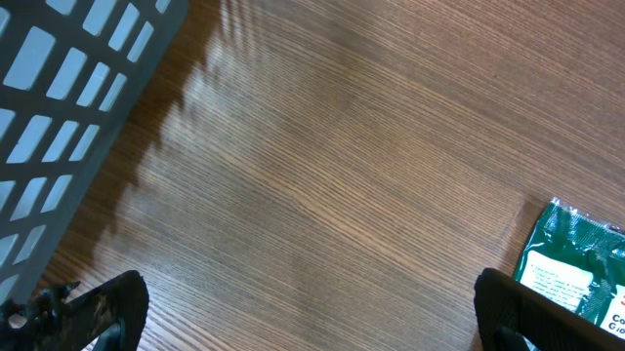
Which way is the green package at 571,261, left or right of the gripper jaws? right
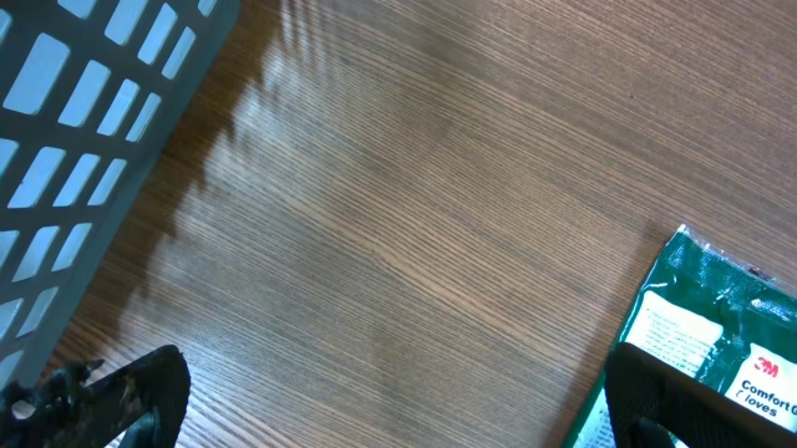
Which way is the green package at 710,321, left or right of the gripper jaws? right
